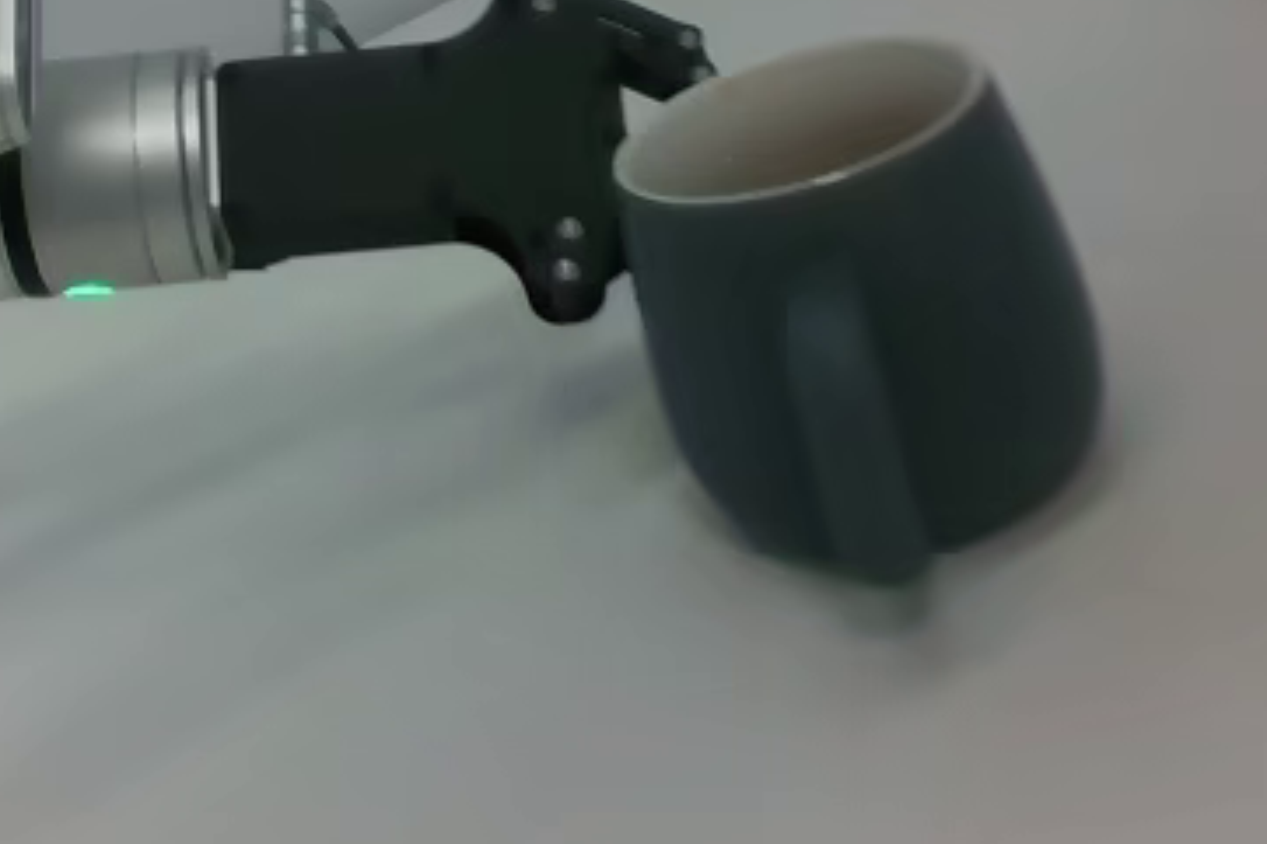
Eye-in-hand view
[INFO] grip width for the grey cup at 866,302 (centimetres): 8.8
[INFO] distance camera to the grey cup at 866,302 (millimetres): 414
